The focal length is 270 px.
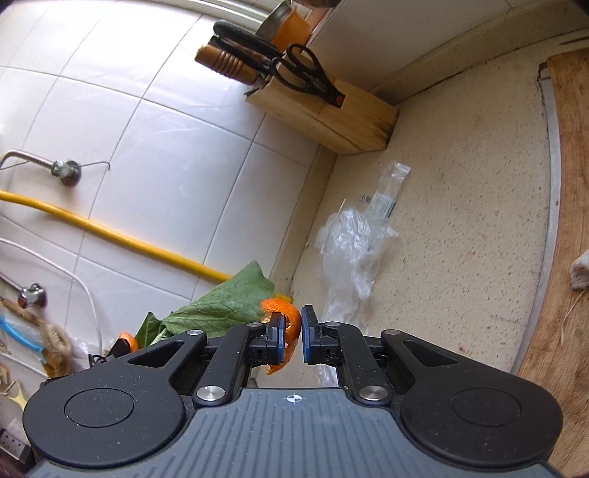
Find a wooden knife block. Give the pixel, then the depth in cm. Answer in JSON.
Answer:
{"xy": [331, 107], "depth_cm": 33.9}

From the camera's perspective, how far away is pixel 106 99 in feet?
1.249

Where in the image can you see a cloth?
(579, 268)

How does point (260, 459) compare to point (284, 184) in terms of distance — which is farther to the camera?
point (284, 184)

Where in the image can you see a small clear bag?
(387, 191)

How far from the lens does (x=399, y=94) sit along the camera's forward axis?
0.348 meters

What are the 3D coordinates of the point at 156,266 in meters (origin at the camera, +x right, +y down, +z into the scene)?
(-0.264, 0.032, 0.461)

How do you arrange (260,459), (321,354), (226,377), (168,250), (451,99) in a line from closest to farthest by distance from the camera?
(260,459) → (226,377) → (321,354) → (451,99) → (168,250)

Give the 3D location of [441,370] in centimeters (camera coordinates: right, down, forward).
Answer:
(3.9, 3.4, 6.3)

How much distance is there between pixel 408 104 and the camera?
34.1cm

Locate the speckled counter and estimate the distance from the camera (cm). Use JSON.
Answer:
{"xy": [459, 183], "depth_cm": 23.0}

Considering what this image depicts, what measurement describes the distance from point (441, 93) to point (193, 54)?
467 millimetres

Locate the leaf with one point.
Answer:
(220, 309)

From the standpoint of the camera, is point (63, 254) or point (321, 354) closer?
point (321, 354)

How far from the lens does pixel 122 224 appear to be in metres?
0.427

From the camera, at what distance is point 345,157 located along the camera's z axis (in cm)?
48.9

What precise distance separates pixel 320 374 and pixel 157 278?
336 mm

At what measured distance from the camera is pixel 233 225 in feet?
1.620

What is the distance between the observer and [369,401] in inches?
2.16

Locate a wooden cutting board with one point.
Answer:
(567, 220)

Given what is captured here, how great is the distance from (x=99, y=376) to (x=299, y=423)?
5.5 cm

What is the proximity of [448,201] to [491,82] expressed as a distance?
0.502 ft

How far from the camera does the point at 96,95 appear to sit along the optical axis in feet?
1.215
